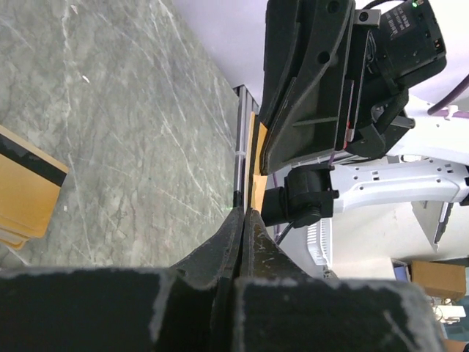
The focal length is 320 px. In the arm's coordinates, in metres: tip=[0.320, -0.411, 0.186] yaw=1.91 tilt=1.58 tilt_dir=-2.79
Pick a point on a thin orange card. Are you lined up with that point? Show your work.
Thin orange card: at (256, 177)
Spot straight below the gripper: (28, 278)
Gap right in the image ≈ 0.006 m
Gap up in the image ≈ 0.027 m
Image right, in the arm's axes = (cos(yaw), sin(yaw)) = (cos(1.91), sin(1.91)) = (-0.333, 0.943)
Image up, in the arm's axes = (-sin(yaw), cos(yaw)) = (-0.943, -0.333)
Move = gap right × image right + gap up × image up = 0.006 × (-0.333, 0.943) + 0.027 × (-0.943, -0.333) = (-0.027, -0.003) m
Goal = tip + move = (0.320, -0.411) + (-0.027, -0.003) = (0.293, -0.414) m
Distance to move = √((-0.027)² + (-0.003)²) = 0.027 m
Lined up (within 0.02 m)? 0.027 ≥ 0.02, so no
